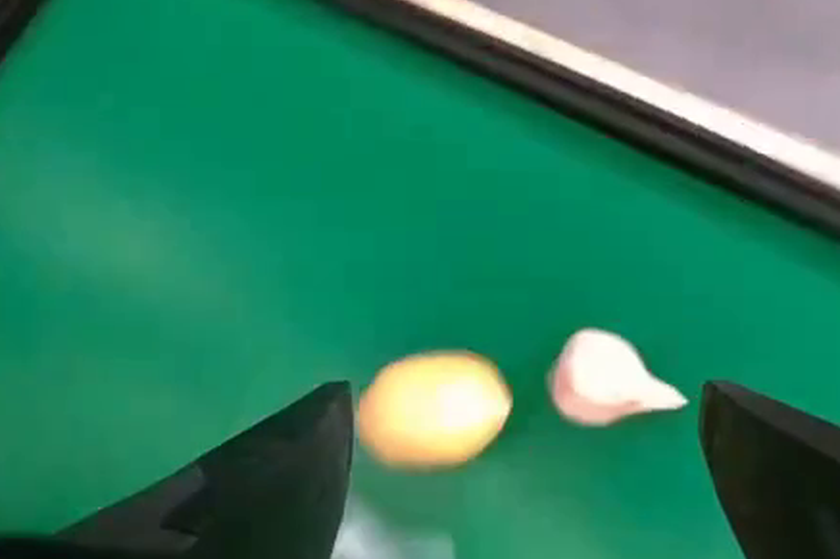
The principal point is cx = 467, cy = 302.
### Give the coordinates of the garlic bulb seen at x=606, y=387 relative to where the fingertips meet when the gripper is closed, in cm, camera axes x right, y down, z forward.
(5.1, 2.1, 18.7)

### Express the location of the pale yellow potato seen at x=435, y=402 relative to the camera as a 3D vector in cm, with the axes being x right, y down, z forward.
(-1.9, 4.8, 30.1)

